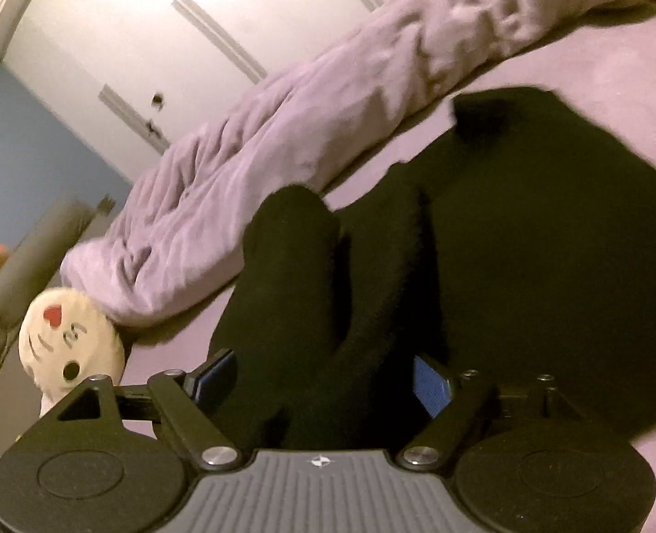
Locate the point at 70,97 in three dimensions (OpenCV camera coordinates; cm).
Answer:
(-182.7, -122.5, 169.0)

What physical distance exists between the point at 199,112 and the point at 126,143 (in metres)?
0.621

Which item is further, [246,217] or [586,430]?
[246,217]

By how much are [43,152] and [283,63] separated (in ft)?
5.645

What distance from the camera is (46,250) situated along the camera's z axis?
46.58 inches

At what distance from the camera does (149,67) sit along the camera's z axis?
5.502ft

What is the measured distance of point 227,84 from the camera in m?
1.819

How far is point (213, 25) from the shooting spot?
155.4 centimetres

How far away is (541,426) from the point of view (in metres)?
0.057

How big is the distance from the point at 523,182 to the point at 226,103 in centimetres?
209.6

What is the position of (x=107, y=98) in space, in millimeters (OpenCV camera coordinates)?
(-1488, -1159, 1761)

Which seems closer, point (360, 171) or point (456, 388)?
point (456, 388)

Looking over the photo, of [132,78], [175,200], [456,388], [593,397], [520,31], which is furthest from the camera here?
[132,78]

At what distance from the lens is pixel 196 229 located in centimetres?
50.0

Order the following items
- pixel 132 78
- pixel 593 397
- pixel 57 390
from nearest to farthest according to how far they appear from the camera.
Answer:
pixel 593 397 < pixel 57 390 < pixel 132 78

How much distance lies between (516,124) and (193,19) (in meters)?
2.097

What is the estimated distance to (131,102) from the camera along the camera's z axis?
181.8 centimetres

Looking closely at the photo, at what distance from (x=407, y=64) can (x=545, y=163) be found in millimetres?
287

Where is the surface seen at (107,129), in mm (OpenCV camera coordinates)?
(-1559, -986, 1915)

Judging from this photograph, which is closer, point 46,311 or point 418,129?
point 418,129

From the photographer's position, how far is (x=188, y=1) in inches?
56.16

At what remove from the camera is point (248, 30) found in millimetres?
1596

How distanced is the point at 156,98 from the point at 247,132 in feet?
5.235
